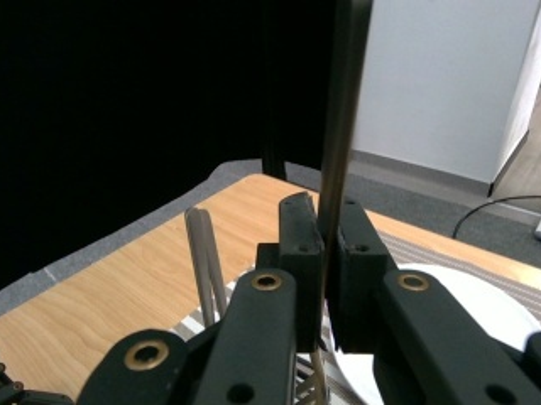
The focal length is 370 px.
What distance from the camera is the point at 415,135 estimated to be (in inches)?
73.10

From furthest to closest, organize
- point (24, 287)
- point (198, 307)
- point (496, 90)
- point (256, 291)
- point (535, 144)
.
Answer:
point (535, 144)
point (496, 90)
point (24, 287)
point (198, 307)
point (256, 291)

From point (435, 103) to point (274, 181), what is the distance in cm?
137.2

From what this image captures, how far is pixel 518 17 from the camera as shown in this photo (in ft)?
4.48

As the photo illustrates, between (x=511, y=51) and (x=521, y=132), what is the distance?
757mm

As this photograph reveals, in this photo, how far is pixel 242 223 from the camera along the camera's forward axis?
56.5 centimetres

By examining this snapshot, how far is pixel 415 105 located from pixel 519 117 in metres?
0.52

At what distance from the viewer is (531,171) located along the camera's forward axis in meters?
1.89

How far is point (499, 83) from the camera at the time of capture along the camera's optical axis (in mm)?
1503

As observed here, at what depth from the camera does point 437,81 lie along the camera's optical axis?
1668 millimetres

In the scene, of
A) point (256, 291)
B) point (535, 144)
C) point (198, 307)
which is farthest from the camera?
point (535, 144)

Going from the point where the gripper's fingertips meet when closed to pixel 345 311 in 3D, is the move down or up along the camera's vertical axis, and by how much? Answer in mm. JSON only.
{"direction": "down", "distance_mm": 17}

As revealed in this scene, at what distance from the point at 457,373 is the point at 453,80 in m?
1.85

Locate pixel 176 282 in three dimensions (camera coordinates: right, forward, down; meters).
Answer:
(-0.117, 0.464, 0.100)

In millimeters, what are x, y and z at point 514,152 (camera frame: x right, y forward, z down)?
(1373, 1999, -281)

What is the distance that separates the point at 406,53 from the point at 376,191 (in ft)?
2.23

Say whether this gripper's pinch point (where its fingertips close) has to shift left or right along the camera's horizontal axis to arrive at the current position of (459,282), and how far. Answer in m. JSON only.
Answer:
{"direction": "right", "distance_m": 0.197}

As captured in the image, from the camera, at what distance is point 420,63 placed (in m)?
1.68

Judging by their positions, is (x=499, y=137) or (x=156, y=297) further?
(x=499, y=137)

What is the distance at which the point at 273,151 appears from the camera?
1.71 m

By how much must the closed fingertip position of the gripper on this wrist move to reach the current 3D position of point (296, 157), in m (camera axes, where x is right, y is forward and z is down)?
(0.111, 1.607, -0.216)

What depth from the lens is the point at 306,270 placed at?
77 millimetres

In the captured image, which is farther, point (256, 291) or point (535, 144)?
point (535, 144)

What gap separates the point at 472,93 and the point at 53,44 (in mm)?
1586

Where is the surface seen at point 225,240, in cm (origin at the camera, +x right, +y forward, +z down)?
(-6.4, 53.2, 5.5)

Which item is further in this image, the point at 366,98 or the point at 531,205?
the point at 366,98

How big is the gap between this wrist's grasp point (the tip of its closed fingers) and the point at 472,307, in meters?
0.35
